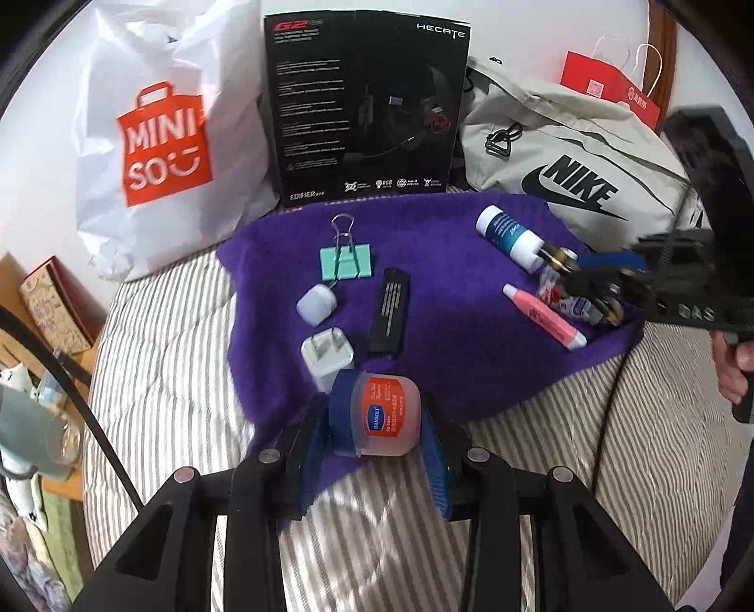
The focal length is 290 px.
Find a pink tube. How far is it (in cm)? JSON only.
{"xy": [544, 315], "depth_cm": 20.9}
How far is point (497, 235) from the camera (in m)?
0.257
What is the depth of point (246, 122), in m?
0.195
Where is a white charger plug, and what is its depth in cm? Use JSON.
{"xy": [327, 361], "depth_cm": 16.7}
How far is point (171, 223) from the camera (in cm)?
20.9
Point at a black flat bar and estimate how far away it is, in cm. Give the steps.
Pixel: (390, 311)
Opposite edges: (374, 310), (407, 315)
Apparent size = √((407 − 374)² + (315 − 310)²) = 33 px
Real size ≈ 2.4 cm
Distance from the camera = focal length × real size / apparent size = 290 × 2.4 / 33 = 21.1 cm
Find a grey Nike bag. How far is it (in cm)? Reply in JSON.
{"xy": [575, 155], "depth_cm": 23.5}
